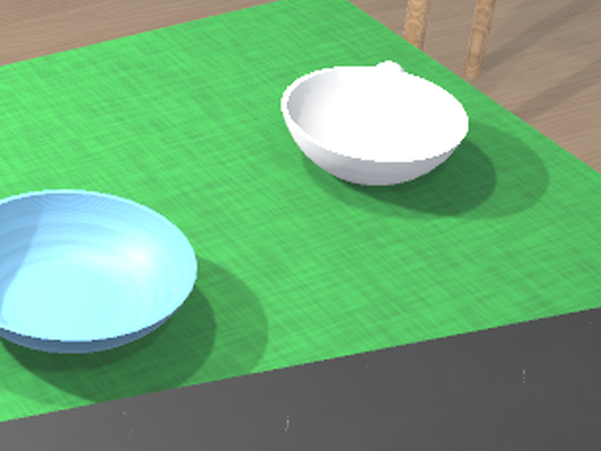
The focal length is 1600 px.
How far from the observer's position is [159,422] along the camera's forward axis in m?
0.712

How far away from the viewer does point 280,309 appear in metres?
0.810

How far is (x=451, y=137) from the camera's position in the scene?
0.922 meters

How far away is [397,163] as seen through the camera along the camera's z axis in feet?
2.872

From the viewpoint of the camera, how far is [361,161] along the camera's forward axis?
0.874 m

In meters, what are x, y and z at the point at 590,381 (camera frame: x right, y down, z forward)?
(0.134, 0.073, 0.773)

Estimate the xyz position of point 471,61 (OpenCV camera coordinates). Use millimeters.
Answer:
(253, -246, 2453)

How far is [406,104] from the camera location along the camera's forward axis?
3.135ft

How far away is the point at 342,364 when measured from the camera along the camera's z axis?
2.498ft

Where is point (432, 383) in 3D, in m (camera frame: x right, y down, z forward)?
(0.060, 0.073, 0.757)

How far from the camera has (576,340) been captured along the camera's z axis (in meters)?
0.798

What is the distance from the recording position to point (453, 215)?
2.948ft
